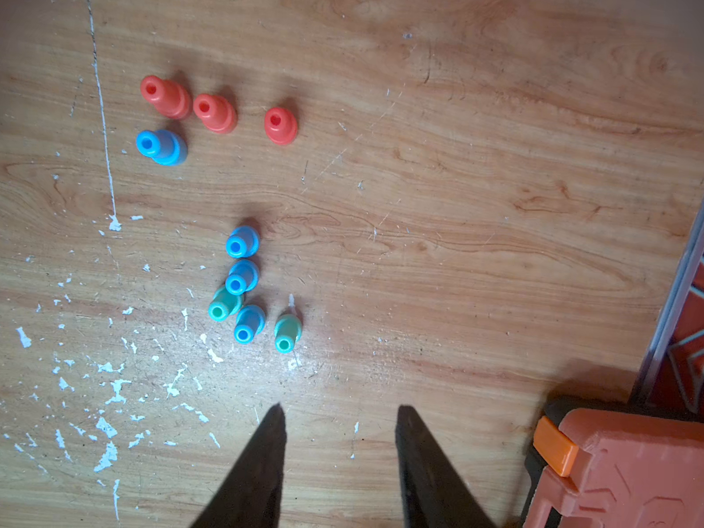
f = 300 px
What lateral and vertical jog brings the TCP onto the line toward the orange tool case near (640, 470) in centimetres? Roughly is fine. 28 centimeters to the right and 20 centimeters down.
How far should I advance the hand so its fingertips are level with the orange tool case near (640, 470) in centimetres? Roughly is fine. Approximately 10 centimeters.
